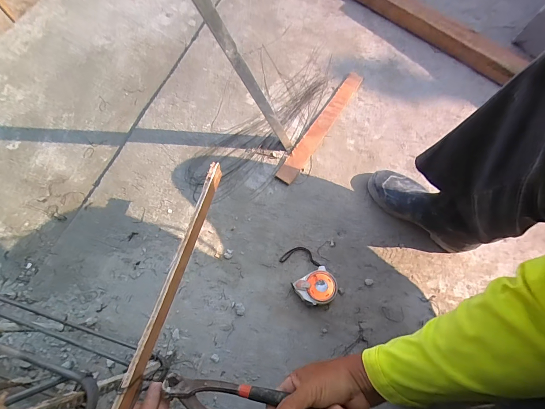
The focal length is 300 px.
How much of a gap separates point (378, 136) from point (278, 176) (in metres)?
0.280

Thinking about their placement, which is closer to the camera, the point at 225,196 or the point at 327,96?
the point at 225,196

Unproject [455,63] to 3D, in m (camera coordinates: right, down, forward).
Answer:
(0.509, -0.392, 0.835)

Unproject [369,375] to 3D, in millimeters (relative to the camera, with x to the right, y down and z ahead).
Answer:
(112, 197, 347)

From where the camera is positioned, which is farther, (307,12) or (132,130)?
(307,12)

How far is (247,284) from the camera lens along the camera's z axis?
1.971 ft

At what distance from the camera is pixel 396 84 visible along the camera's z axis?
82.0 centimetres

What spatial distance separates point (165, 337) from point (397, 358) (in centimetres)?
40.8

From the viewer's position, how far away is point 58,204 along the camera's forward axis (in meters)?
0.664

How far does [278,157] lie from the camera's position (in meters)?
0.714

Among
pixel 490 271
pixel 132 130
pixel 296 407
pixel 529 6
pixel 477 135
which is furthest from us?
pixel 529 6

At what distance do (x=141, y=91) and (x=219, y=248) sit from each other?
1.625 ft

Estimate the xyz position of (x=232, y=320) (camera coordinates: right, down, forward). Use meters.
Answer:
(-0.076, 0.220, 0.571)

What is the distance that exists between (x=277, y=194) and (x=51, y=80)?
0.683m

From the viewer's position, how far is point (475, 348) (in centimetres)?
28.4

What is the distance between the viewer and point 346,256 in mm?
634

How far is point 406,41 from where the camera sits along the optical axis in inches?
34.21

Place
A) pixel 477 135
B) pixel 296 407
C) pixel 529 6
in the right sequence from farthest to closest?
1. pixel 529 6
2. pixel 477 135
3. pixel 296 407

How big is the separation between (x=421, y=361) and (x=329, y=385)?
4.09 inches

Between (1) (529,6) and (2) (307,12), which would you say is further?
(1) (529,6)

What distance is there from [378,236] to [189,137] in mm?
496

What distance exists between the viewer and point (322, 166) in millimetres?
714

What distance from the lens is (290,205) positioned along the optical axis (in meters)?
0.672
